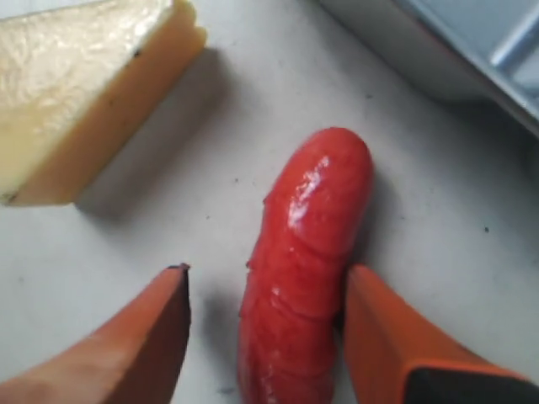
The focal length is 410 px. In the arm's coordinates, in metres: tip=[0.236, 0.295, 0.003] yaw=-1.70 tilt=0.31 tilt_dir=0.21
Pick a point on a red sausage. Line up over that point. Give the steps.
Red sausage: pixel (305, 260)
Where the gripper would land: (266, 294)
Gap right in the picture ≈ 0.011 m
Gap up in the picture ≈ 0.015 m
Picture right, in the arm's axes = (cos(yaw), sin(yaw)) = (cos(-1.70), sin(-1.70)) = (-0.129, -0.992)
Picture up, in the arm's axes = (-sin(yaw), cos(yaw)) = (0.992, -0.129)
Move = gap right × picture right + gap up × picture up = 0.011 × (-0.129, -0.992) + 0.015 × (0.992, -0.129) = (0.013, -0.013) m
Target = tip + move = (0.236, 0.295) + (0.013, -0.013) = (0.249, 0.282) m
Distance to move = √(0.013² + (-0.013)²) = 0.018 m
Lined up before moving (within 0.02 m)? 0.018 < 0.02, so yes
